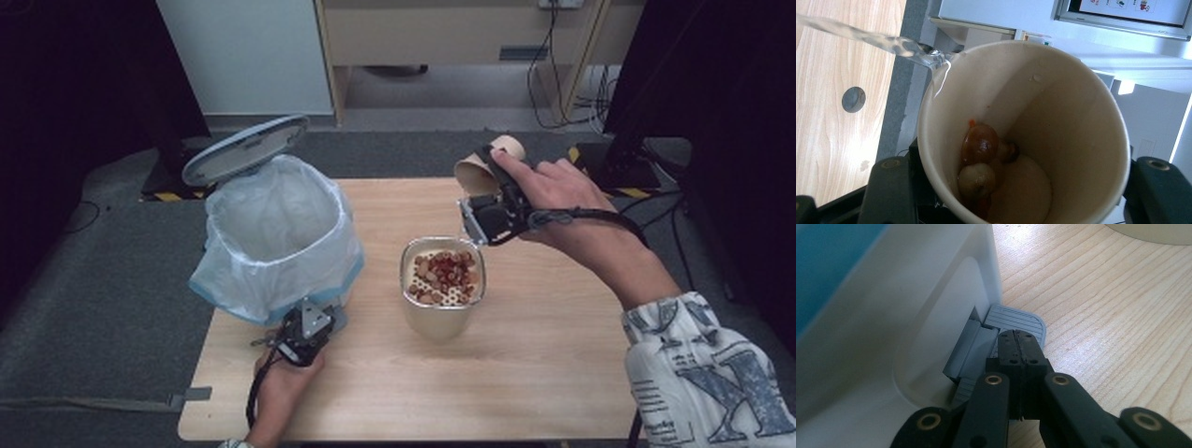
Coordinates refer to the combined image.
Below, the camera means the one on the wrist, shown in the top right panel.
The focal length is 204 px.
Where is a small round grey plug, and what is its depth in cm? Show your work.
Pixel: (853, 99)
Opposite edges: (853, 87), (853, 112)
Size in pixels = 112 - 87 = 25 px
Physical size ~ 4.8 cm
Distance from the camera = focal length * physical size / size in pixels = 204 * 4.8 / 25 = 39.2 cm
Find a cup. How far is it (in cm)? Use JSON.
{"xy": [1057, 104], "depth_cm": 11.5}
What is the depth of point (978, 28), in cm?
146.4
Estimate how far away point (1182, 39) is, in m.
1.219
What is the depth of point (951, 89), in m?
0.091
